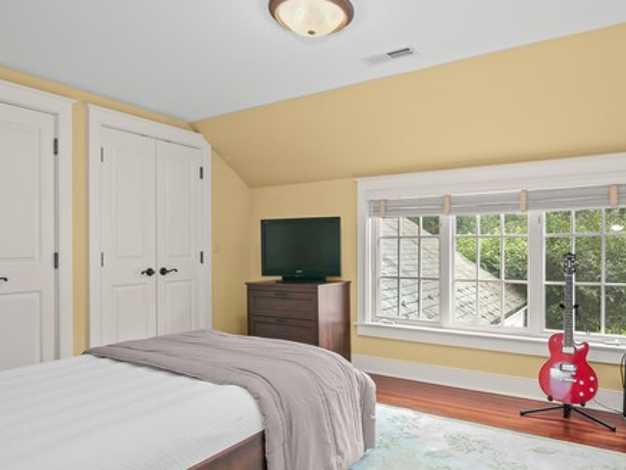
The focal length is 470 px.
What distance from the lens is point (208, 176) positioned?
16.0ft

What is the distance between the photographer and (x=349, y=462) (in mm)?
2191

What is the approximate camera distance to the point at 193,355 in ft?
8.18

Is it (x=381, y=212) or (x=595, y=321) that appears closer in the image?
(x=595, y=321)

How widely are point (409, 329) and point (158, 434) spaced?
2.80m

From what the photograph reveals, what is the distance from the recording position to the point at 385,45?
2.87m

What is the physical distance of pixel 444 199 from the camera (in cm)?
393

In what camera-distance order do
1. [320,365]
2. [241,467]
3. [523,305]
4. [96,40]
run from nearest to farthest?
[241,467], [320,365], [96,40], [523,305]

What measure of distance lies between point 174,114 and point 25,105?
3.94 feet

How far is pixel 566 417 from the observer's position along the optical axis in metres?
2.94

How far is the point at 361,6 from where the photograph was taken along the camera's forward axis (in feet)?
8.03

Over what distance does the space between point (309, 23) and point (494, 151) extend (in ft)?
6.09

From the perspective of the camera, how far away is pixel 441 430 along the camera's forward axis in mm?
2805

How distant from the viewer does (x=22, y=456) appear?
4.70ft

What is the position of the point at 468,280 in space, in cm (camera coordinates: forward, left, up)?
(391, -136, -40)

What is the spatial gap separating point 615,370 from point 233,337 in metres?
2.65

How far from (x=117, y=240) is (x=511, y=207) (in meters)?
3.25

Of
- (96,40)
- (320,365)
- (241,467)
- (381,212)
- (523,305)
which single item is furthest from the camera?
(381,212)

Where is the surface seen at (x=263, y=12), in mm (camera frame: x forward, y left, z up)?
(2570, 249, 1170)

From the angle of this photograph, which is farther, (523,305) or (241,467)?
(523,305)

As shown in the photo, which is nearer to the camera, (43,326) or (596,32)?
(596,32)

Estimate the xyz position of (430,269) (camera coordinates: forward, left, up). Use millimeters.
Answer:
(4170, -1077, -318)

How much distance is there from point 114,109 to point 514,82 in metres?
3.19
